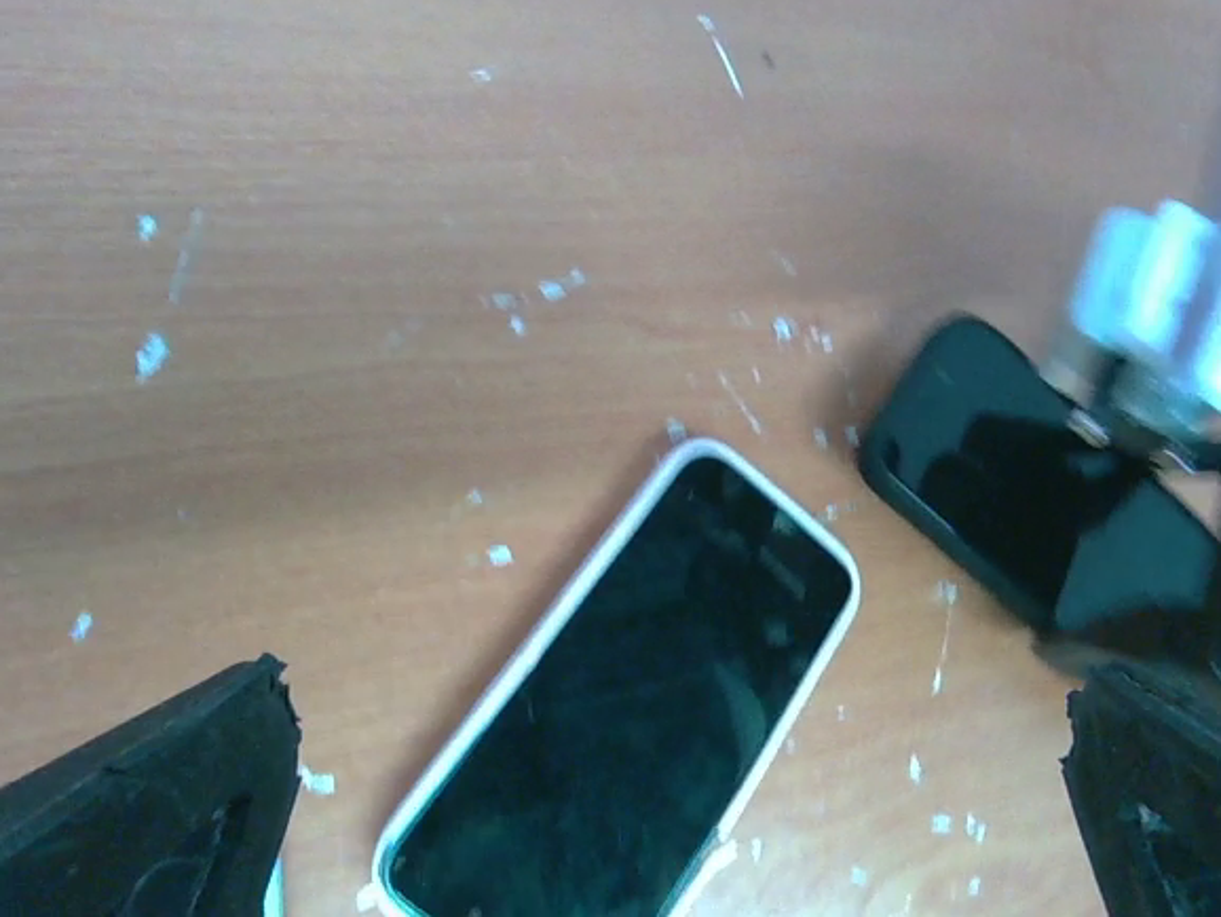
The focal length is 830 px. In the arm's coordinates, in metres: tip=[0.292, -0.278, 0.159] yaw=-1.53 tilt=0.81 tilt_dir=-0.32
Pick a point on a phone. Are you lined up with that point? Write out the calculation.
Phone: at (594, 784)
Where the gripper would land, going straight down: (499, 695)
Offset right in the image ~ 0.027 m
Offset up in the image ~ -0.023 m
Image right, in the arm's axes = (cos(yaw), sin(yaw)) = (cos(-1.53), sin(-1.53)) = (0.041, -0.999)
Image up, in the arm's axes = (-sin(yaw), cos(yaw)) = (0.999, 0.041)
Move = offset right * image right + offset up * image up = 0.027 * (0.041, -0.999) + (-0.023) * (0.999, 0.041) = (-0.022, -0.028) m
Goal = tip + move = (0.292, -0.278) + (-0.022, -0.028) = (0.270, -0.306) m
Distance to move = sqrt((-0.022)**2 + (-0.028)**2) = 0.036 m
Lined up (within 0.02 m)? 0.036 >= 0.02, so no
